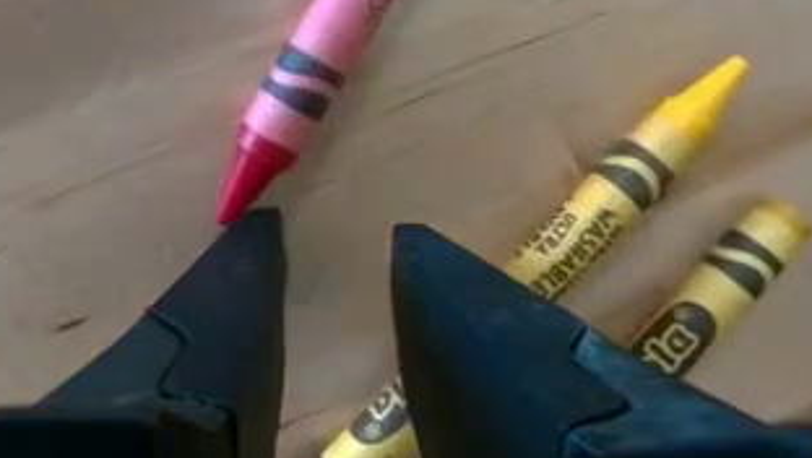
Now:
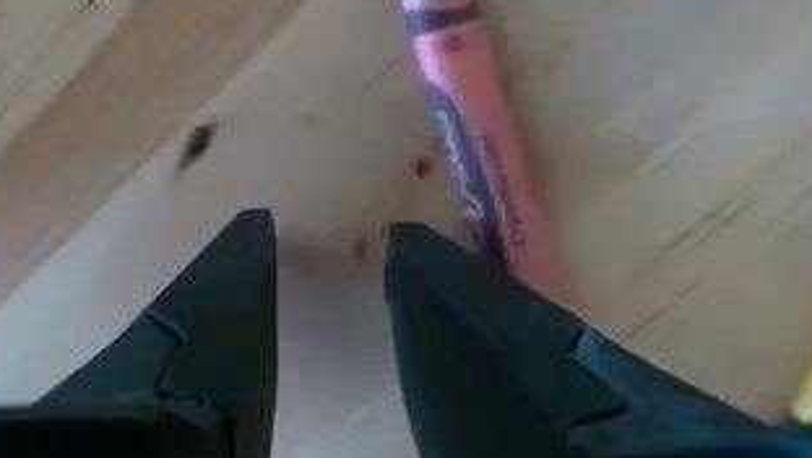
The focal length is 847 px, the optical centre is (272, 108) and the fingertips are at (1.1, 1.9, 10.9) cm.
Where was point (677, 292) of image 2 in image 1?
[579, 18]
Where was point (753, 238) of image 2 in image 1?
out of view
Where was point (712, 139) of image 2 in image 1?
out of view
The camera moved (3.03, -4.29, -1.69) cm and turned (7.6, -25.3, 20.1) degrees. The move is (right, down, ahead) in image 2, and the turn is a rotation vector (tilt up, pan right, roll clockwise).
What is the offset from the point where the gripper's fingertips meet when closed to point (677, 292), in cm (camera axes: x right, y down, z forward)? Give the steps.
Same point in image 1: (579, 18)
Lens distortion: small
Without the rotation = (579, 18) rotated by (-7.6, 25.3, -20.1) degrees = (1053, -88)
Parallax in y = -88 - 292 = -380 px
Pixels from centre = -88 - 108 = -196 px
Depth = (focal length × move down - pixels from centre × move ahead) / parallax = (847 × (-4.29) - (-196) × (-1.69)) / (-380) = (-3633.63 - 331.24) / (-380) = -3964.87 / (-380) = 10.4 cm
Right of the camera = (x - centre x) × depth / focal length = (677 - 272) × 10.4 / 847 = 5.0 cm
Down from the camera = (y - centre y) × depth / focal length = (292 - 108) × 10.4 / 847 = 2.3 cm
Offset = (right, down, depth) - fingertips = (5.0, 2.3, 10.4) - (1.1, 1.9, 10.9) = (3.9, 0.4, -0.5) cm
Between the fingers? maybe
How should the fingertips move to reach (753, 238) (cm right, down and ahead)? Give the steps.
Same point in image 1: out of view, so can't triangulate
Depth ≈ 10.1 cm
Right of the camera = (x - centre x) × depth / focal length = (753 - 272) × 10.1 / 847 = 5.7 cm
Down from the camera = (y - centre y) × depth / focal length = (238 - 108) × 10.1 / 847 = 1.6 cm
Offset = (right, down, depth) - fingertips = (5.7, 1.6, 10.1) - (1.1, 1.9, 10.9) = (4.6, -0.3, -0.8) cm
Between the fingers? maybe
